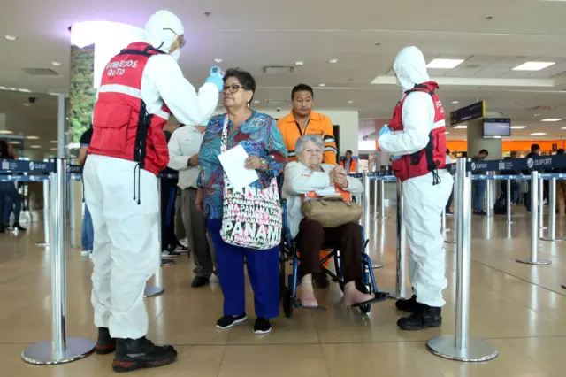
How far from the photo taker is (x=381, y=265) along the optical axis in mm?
4195

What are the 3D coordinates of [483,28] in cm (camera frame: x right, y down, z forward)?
(312, -248, 680)

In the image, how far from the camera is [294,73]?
966 centimetres

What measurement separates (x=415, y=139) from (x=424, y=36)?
5.59 metres

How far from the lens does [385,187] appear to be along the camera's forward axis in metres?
12.9

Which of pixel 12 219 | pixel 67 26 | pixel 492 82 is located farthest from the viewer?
pixel 492 82

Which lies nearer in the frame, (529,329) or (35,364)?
(35,364)

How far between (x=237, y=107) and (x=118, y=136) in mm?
764

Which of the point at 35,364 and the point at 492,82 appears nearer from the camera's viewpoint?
the point at 35,364

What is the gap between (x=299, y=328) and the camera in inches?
96.1

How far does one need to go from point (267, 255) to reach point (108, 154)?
3.25 ft

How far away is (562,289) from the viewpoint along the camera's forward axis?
324cm

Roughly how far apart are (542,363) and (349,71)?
27.3 feet

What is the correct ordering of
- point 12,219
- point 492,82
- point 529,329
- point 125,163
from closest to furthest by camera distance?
point 125,163, point 529,329, point 12,219, point 492,82

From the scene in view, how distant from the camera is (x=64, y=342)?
2.06m

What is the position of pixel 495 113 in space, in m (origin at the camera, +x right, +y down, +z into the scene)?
(7.71, -2.71, 15.83)

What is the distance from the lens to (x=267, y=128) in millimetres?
2379

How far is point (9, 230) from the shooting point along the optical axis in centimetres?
732

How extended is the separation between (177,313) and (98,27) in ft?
17.2

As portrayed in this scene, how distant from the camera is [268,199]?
232 centimetres

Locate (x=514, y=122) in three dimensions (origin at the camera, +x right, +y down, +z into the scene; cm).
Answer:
(986, -281, 1862)

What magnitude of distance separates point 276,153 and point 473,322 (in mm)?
1491

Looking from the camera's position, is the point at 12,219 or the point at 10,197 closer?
the point at 10,197
